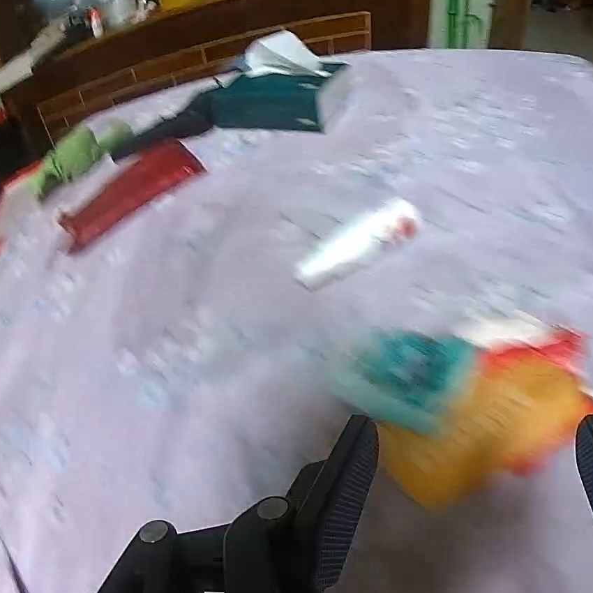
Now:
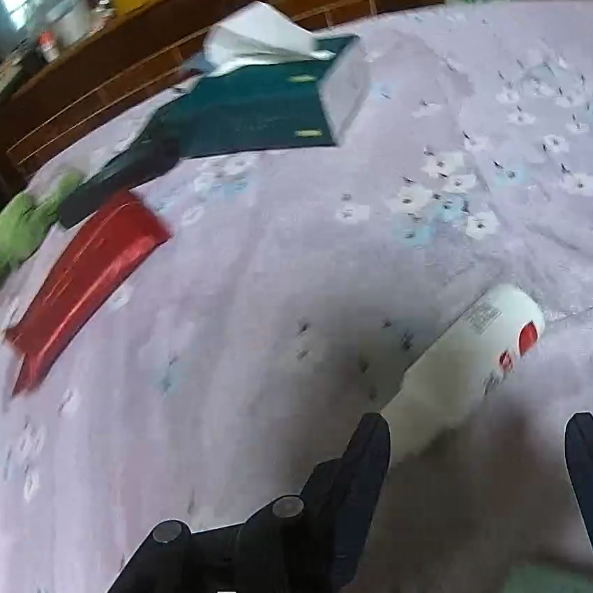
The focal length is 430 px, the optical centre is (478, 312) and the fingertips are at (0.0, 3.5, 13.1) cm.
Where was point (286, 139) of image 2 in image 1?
[289, 123]
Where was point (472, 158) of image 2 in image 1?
[404, 147]
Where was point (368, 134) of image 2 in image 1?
[342, 128]
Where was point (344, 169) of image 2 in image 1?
[323, 146]
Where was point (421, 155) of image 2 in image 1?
[372, 143]
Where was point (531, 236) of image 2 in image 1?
[428, 188]
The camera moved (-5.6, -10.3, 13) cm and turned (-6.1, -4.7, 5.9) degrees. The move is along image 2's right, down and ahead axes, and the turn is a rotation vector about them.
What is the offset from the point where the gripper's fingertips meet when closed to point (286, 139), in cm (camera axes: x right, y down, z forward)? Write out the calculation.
Same point in image 1: (289, 123)
Lens distortion: too large to triangulate
Depth by eye ≈ 26.7 cm
Right of the camera ≈ -13.7 cm
Down from the camera ≈ -12.3 cm
Offset = (right, down, depth) - fingertips = (-13.7, -12.3, 26.7) - (0.0, 3.5, 13.1) = (-13.7, -15.8, 13.6) cm
Between the fingers? no
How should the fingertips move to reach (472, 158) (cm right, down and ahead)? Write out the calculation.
Same point in image 1: (404, 147)
Lens distortion: too large to triangulate
Depth by eye ≈ 26.1 cm
Right of the camera ≈ -0.4 cm
Down from the camera ≈ -9.8 cm
Offset = (right, down, depth) - fingertips = (-0.4, -9.8, 26.1) - (0.0, 3.5, 13.1) = (-0.4, -13.3, 13.0) cm
Between the fingers? no
